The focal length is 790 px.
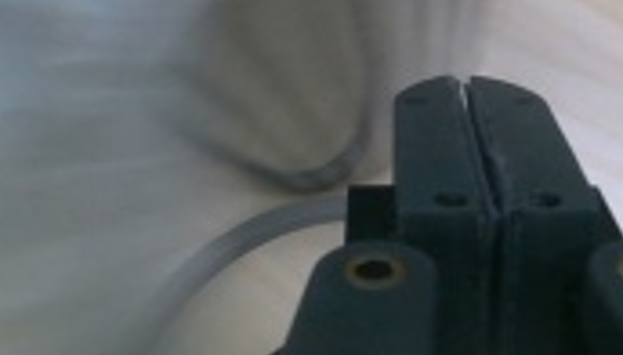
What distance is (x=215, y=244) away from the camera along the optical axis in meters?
0.342

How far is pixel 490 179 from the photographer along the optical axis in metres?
0.087

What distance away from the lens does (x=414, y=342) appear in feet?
0.208

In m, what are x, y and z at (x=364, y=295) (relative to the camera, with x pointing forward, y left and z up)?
(0.070, -0.005, -0.010)

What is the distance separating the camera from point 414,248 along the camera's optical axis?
0.077 metres

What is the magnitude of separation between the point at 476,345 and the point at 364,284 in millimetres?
17

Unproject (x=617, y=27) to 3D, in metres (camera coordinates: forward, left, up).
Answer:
(0.332, -0.135, 0.066)

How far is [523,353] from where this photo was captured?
0.080 metres

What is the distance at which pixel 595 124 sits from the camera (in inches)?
12.83

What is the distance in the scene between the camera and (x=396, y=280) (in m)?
0.071

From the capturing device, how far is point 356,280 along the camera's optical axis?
0.072 meters

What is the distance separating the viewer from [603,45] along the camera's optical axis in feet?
1.089

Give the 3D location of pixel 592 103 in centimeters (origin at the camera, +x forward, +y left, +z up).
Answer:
(32.8, -12.1, 3.2)
